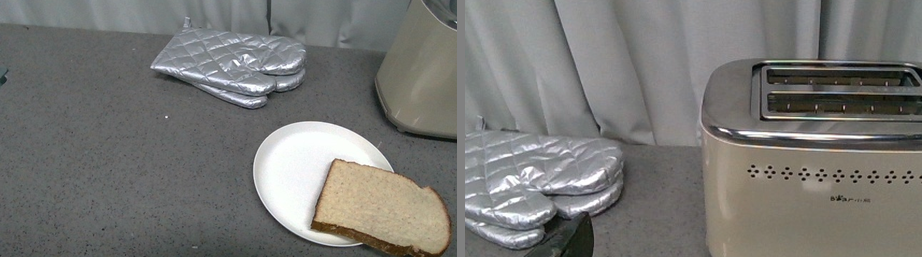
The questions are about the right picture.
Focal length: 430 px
Relative to my fingers, the toaster near 855,241 is on my right.
